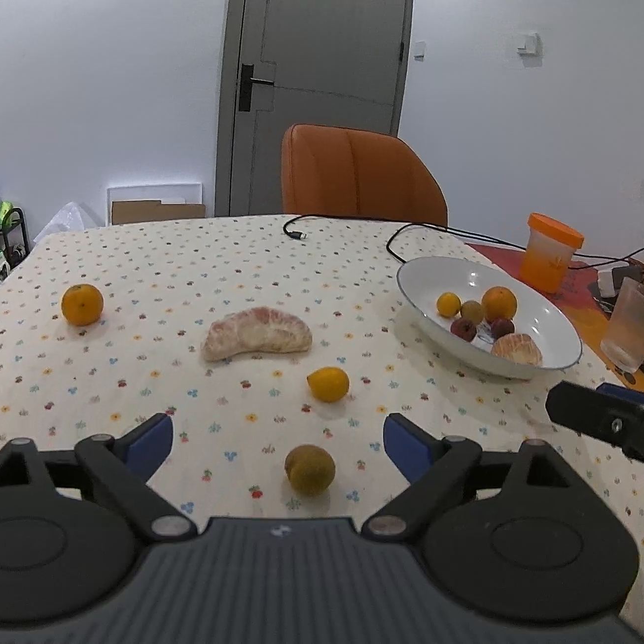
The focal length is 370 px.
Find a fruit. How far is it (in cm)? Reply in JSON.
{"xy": [309, 468], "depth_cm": 18.0}
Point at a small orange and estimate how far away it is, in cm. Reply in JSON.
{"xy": [81, 302], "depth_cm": 28.2}
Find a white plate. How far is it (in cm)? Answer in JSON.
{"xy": [422, 278], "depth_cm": 37.4}
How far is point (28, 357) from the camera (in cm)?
25.2
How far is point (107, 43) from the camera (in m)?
1.124
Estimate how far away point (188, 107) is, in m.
1.409
